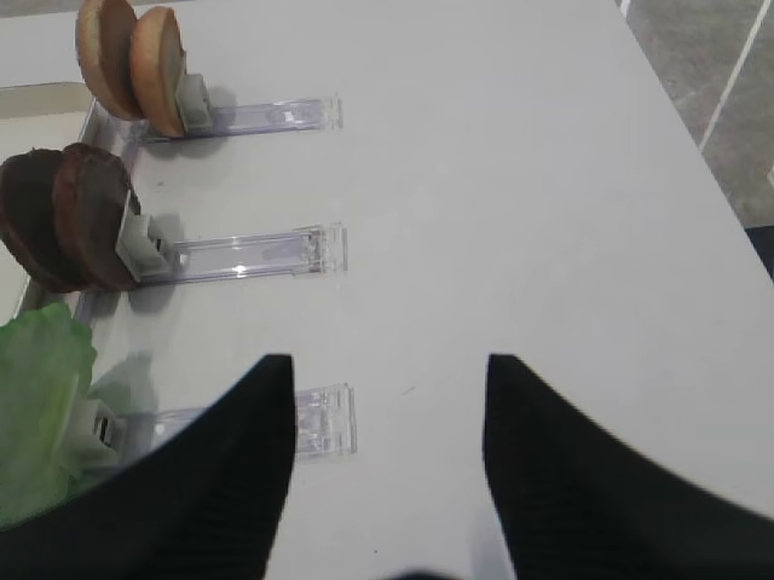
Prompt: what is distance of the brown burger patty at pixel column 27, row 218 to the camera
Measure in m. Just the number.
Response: 0.340

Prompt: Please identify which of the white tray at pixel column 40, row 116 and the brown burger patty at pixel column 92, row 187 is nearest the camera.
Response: brown burger patty

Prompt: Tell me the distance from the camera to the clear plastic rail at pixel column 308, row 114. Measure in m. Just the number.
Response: 0.500

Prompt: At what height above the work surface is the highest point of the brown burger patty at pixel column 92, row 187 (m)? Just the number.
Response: 0.094

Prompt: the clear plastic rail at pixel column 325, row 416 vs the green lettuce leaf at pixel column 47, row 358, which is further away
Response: clear plastic rail

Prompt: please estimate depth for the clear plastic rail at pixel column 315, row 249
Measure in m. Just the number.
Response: 0.411

